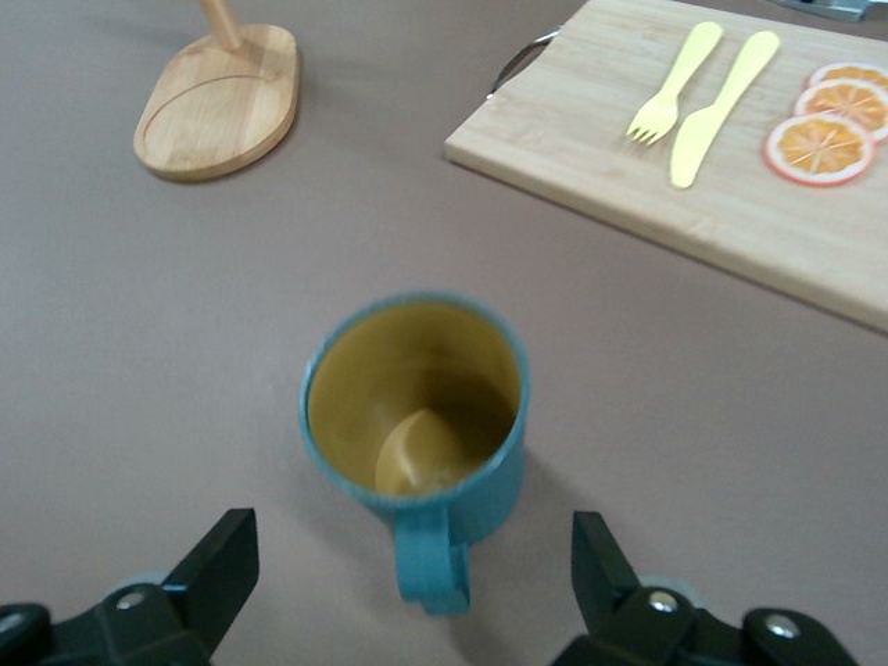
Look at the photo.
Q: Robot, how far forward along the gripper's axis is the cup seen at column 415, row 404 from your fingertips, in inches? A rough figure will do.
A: 4 in.
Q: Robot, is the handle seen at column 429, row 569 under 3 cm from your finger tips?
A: Yes.
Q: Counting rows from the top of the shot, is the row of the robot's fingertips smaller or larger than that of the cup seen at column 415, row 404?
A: Larger.
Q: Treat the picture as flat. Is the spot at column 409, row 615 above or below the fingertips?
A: Below.
